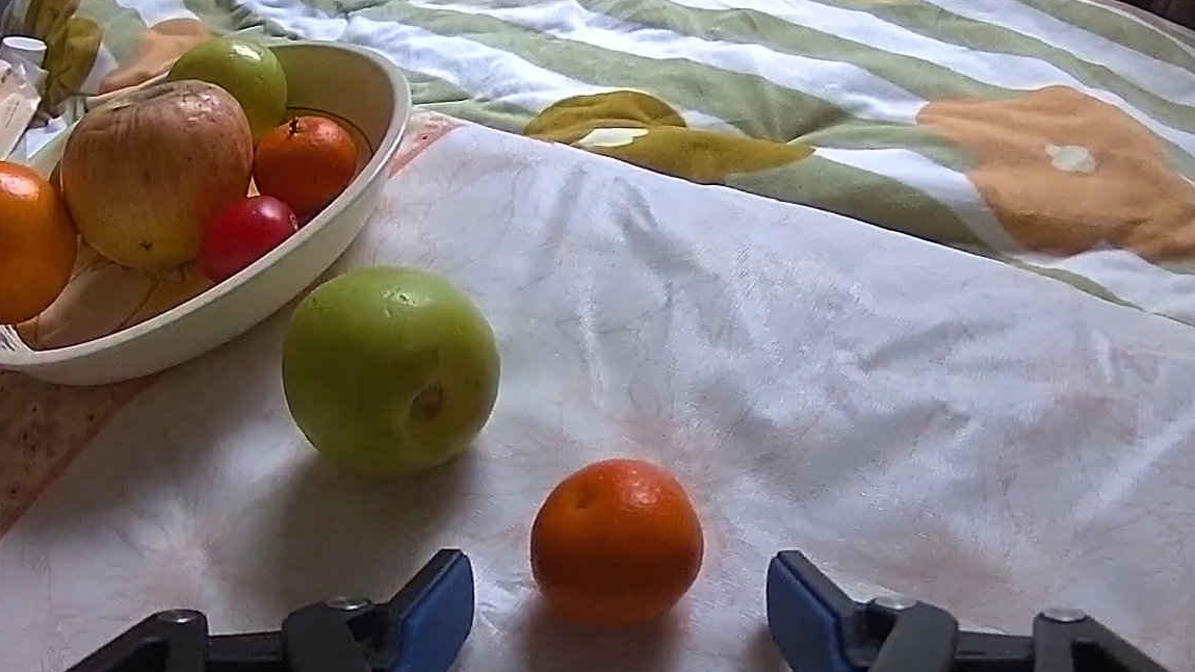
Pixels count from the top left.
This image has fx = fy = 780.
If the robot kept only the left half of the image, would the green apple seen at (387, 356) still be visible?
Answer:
yes
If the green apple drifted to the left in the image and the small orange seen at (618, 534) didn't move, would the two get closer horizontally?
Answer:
no
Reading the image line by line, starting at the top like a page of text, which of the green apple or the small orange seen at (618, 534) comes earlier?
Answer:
the green apple
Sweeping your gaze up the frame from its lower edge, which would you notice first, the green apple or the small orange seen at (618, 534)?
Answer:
the small orange
